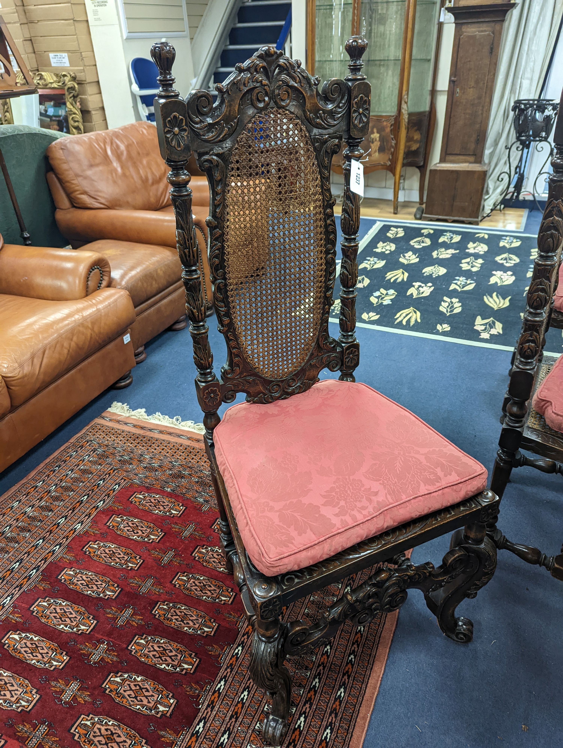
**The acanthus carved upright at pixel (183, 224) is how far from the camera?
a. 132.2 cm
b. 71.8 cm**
a

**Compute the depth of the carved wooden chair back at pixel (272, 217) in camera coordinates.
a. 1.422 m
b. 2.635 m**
a

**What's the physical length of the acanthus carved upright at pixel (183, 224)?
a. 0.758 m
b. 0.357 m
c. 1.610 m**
a

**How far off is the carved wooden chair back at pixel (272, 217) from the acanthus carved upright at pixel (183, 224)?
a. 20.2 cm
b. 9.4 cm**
a

